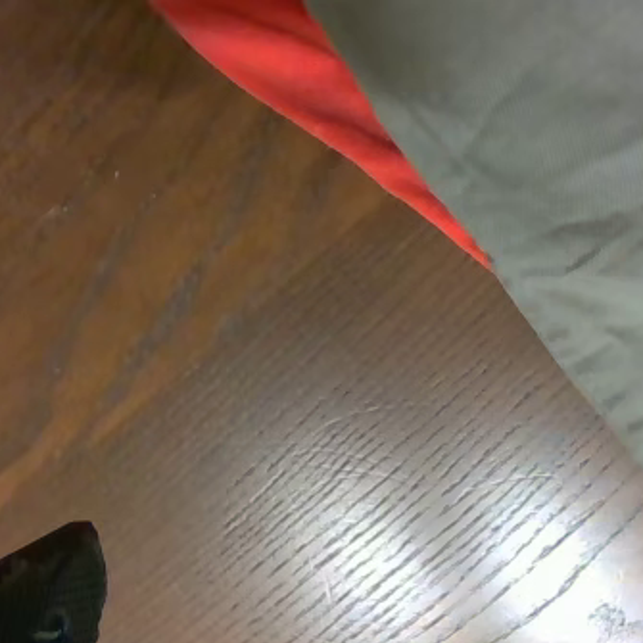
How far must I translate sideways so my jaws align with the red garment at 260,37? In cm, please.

Approximately 4.3 cm left.

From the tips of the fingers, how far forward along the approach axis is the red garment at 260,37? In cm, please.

Around 13.1 cm to go.

